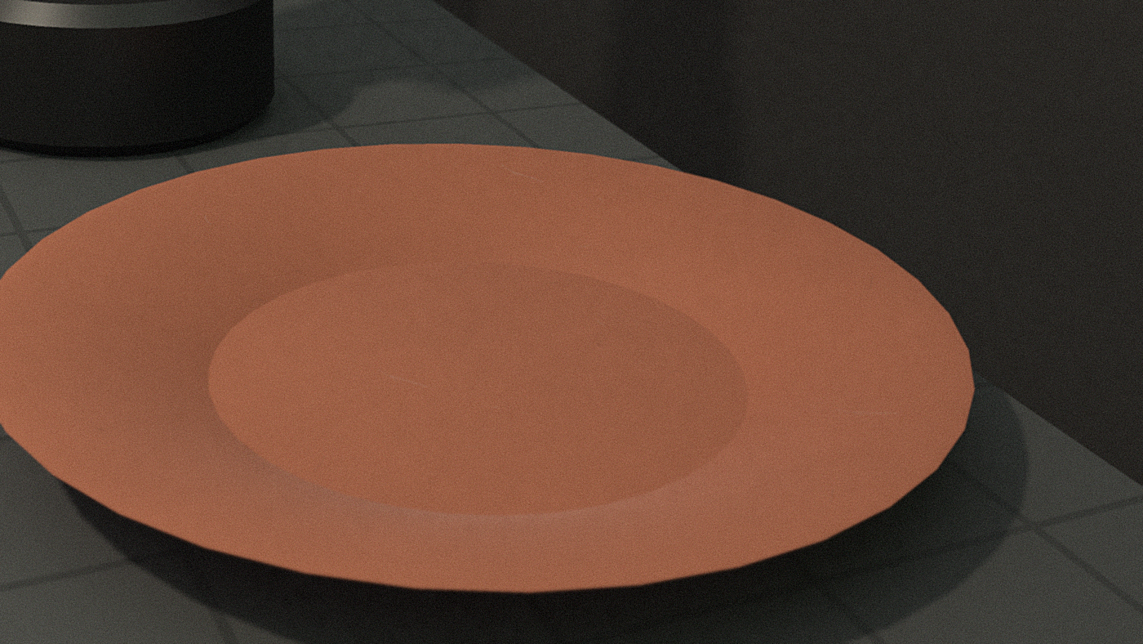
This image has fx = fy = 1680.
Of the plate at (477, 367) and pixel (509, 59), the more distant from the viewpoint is pixel (509, 59).
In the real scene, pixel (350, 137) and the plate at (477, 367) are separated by 127 millimeters, point to point.
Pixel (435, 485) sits 254 millimeters from the camera.
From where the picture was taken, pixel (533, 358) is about 294 millimeters away.
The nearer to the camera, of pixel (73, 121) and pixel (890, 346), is pixel (890, 346).
